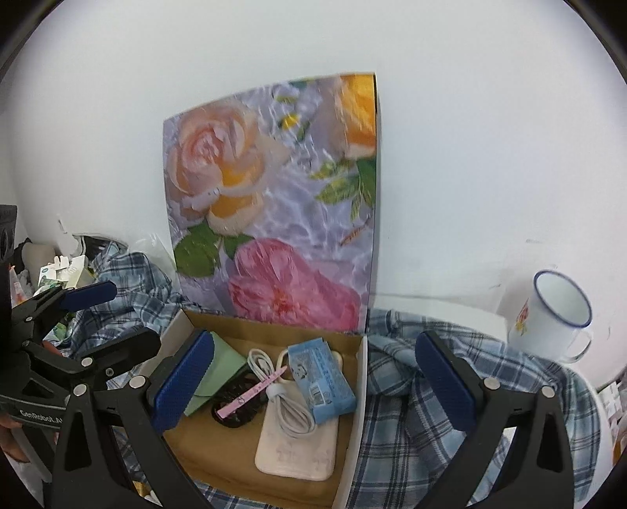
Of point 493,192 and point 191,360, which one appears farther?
point 493,192

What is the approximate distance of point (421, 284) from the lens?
12.99 inches

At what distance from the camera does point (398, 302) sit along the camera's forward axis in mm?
341

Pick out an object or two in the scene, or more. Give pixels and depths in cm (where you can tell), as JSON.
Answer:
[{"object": "coiled white cable", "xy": [282, 396]}, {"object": "blue packet", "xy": [321, 380], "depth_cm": 20.1}, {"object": "enamel mug", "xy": [549, 321]}]

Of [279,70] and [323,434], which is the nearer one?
[323,434]

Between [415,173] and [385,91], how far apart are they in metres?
0.101

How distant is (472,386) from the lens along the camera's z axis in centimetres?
6.1

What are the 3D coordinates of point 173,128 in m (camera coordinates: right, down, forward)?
(-0.199, -0.190, 0.262)

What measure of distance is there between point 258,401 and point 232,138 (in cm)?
28.6

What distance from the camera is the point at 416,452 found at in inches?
6.12

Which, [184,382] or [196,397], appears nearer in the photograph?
[184,382]

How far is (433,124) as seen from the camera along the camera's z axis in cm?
20.8

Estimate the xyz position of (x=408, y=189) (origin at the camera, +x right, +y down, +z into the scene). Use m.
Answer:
(0.112, -0.086, 0.260)

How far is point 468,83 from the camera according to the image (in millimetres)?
166

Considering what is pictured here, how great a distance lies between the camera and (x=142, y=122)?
0.276m

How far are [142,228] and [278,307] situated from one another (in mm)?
357

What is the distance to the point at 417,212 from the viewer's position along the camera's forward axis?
27.3 cm

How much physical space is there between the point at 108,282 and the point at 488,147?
1.364 feet
